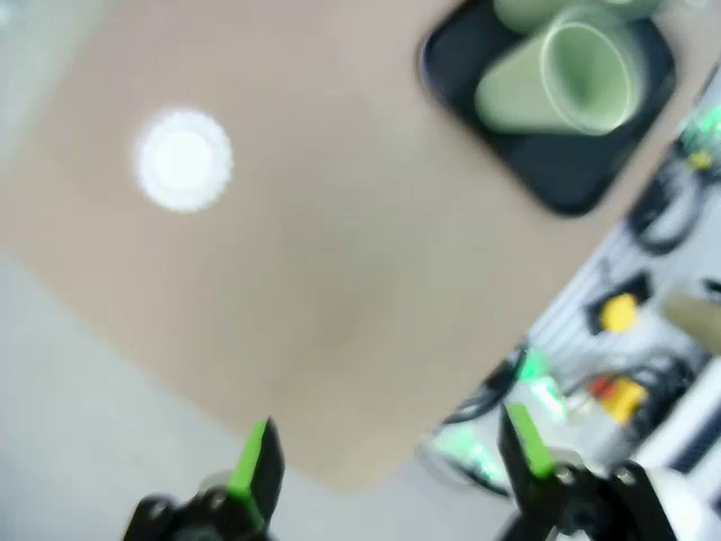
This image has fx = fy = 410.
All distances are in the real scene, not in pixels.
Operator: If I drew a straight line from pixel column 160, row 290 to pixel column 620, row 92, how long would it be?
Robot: Roughly 46.6 centimeters.
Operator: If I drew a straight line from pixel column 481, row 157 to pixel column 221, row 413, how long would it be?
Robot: Roughly 40.5 centimeters.
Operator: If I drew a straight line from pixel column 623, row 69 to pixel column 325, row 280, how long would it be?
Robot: Roughly 33.5 centimeters.
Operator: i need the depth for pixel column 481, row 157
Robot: Roughly 39.4 centimeters.
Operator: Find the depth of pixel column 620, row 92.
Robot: Roughly 24.9 centimeters.
